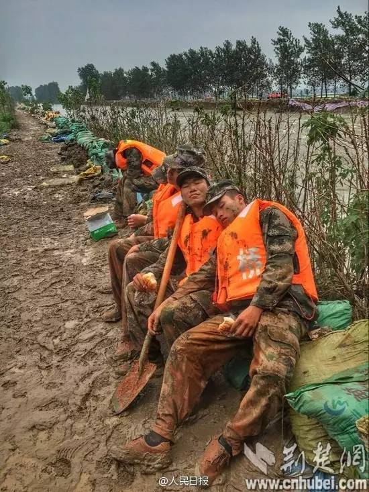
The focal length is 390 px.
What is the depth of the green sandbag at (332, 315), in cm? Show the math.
Opposite edges: (317, 314), (352, 314)
True size ≈ 19.6 cm
Size in the image = 352 - 317 = 35 px
Distance = focal length * true size / size in the image = 390 * 19.6 / 35 = 218.4 cm
